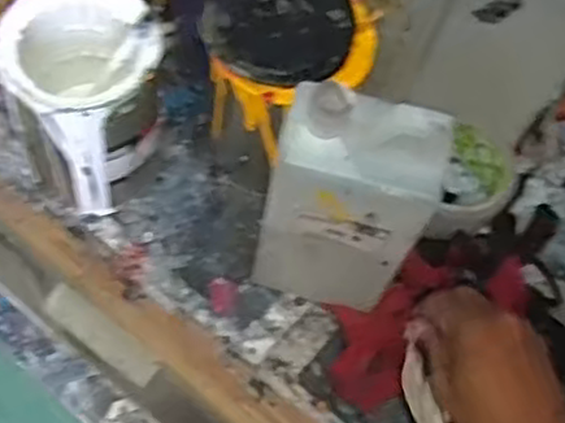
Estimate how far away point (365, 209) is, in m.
0.503
